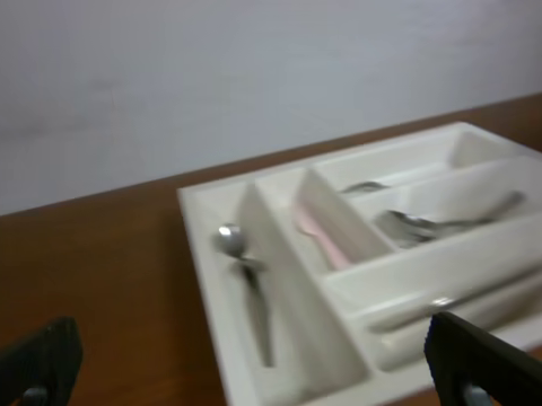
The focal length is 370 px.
Compute the depth of the spot at pixel (x=360, y=20) in camera coordinates. (in inches) Roughly is fine. Around 24 inches.
Check which of the spot at pixel (x=521, y=33) and the spot at pixel (x=46, y=297) is farther from the camera. The spot at pixel (x=521, y=33).
Along the viewing direction, how far away is the spot at pixel (x=409, y=23)? (in inches) Roughly is fine. Around 25 inches.
